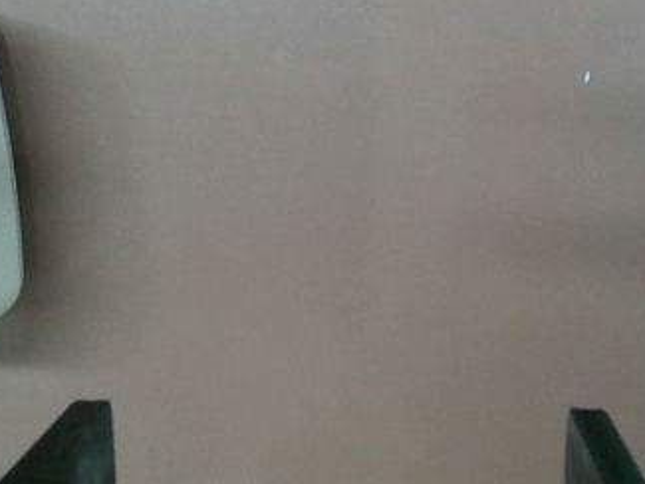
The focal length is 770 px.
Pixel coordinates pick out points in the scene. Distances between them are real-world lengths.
distance between the point at (199, 84) and the point at (133, 173) - 3.5 inches.
3D distance between the point at (564, 225) and the point at (42, 286) - 16.2 inches.
depth reading for the point at (564, 225) - 22.1 inches.
the point at (465, 445) observed depth - 24.7 inches.
camera range to the point at (505, 465) - 24.8 inches.
lens-to-point at (320, 96) distance - 22.1 inches.
